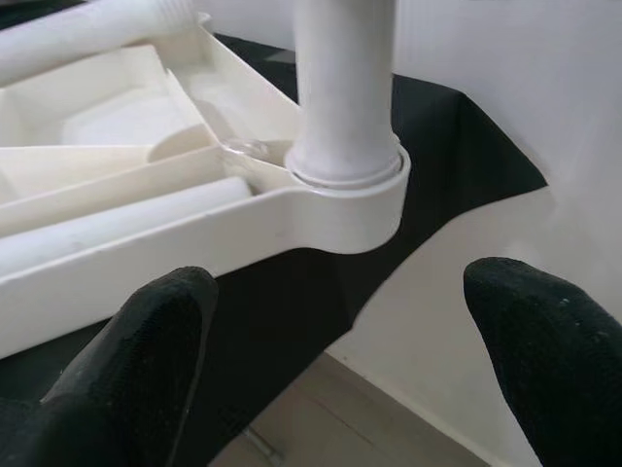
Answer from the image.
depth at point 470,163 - 34.3 cm
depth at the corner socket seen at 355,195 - 18.9 cm
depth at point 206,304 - 9.4 cm
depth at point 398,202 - 20.7 cm
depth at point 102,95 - 34.0 cm
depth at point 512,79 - 32.5 cm
